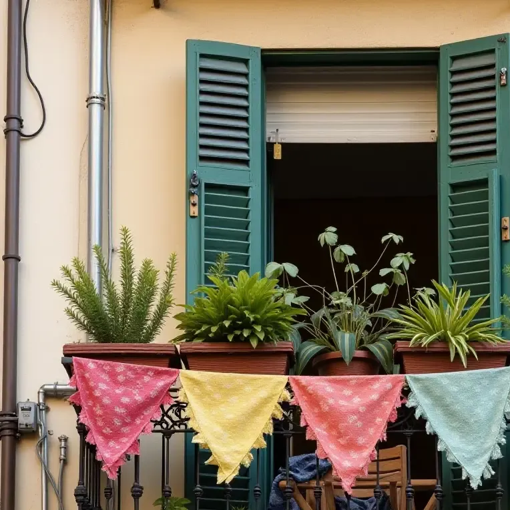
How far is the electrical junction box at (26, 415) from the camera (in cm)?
893.8
